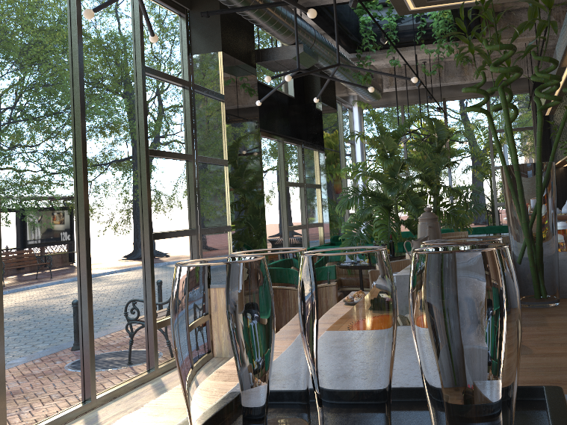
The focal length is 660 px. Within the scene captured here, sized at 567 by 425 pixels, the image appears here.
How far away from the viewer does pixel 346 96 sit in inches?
568

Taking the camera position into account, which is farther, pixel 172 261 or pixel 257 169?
pixel 257 169

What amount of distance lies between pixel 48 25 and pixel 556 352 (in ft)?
15.9

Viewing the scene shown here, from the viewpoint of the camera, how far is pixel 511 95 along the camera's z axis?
248cm

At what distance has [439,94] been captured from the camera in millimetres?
14523

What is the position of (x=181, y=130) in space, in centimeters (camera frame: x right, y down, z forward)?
(-110, -90, 734)

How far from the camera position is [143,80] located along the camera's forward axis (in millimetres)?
6543

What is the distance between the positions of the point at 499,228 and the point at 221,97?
344 inches

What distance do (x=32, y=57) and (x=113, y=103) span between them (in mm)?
1057

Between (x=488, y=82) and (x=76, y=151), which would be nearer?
(x=76, y=151)

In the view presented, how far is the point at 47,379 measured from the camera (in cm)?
523

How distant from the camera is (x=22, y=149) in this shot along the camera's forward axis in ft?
16.6

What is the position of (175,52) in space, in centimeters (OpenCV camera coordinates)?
(-117, -174, 731)

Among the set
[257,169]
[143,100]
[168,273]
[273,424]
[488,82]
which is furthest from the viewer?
[488,82]

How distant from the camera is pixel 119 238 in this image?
6157 millimetres

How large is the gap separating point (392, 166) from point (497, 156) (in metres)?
4.58

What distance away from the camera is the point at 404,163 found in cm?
1112

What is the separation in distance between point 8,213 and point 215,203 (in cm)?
277

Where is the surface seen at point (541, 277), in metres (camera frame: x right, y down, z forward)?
(0.91, 0.23, 2.28)

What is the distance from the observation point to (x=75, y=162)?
562 centimetres

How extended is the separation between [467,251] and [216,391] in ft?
0.91

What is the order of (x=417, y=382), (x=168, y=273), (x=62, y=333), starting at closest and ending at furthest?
(x=417, y=382) → (x=62, y=333) → (x=168, y=273)

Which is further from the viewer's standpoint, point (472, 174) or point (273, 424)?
point (472, 174)
